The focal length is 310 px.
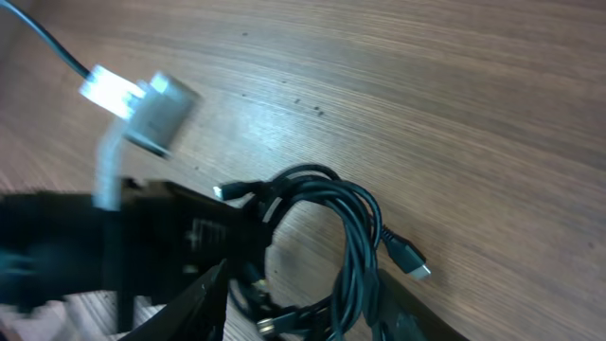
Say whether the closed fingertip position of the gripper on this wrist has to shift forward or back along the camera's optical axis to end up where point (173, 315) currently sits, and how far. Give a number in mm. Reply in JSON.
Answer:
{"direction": "back", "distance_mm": 32}

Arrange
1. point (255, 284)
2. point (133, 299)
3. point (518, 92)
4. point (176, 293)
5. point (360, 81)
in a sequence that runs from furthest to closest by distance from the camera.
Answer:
point (360, 81) → point (518, 92) → point (255, 284) → point (176, 293) → point (133, 299)

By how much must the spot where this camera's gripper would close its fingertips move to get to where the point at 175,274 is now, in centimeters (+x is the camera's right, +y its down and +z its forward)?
(-7.1, 2.5, 7.9)

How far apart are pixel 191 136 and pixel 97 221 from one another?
254mm

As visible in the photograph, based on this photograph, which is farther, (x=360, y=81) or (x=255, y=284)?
(x=360, y=81)

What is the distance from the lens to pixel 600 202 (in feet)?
0.750

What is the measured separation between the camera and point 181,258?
176mm

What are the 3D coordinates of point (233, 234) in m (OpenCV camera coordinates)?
(-0.044, 0.043, 0.204)

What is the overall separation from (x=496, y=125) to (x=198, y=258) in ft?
0.869

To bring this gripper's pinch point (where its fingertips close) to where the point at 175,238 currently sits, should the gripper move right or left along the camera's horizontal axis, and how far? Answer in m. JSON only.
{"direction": "left", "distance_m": 0.069}

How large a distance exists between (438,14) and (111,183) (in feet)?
1.086

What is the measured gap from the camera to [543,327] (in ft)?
0.733

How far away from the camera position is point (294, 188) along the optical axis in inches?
8.98

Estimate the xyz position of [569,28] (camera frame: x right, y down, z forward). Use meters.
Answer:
(0.234, -0.123, 0.265)

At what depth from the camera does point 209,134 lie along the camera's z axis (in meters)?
0.388

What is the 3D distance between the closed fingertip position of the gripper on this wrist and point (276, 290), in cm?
22.8

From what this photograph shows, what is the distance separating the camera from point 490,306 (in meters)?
0.238

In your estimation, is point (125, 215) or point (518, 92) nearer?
point (125, 215)

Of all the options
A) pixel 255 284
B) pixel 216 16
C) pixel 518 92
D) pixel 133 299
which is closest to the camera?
pixel 133 299

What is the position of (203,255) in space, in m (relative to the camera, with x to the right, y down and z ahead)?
(-0.060, 0.053, 0.188)

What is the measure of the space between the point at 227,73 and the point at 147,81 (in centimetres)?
14.7

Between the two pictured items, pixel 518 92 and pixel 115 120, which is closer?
pixel 518 92

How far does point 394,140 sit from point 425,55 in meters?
0.094

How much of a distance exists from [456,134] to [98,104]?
1.707 feet

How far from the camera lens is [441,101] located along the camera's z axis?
0.953ft

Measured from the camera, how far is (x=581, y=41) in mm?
259

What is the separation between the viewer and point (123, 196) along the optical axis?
164 millimetres
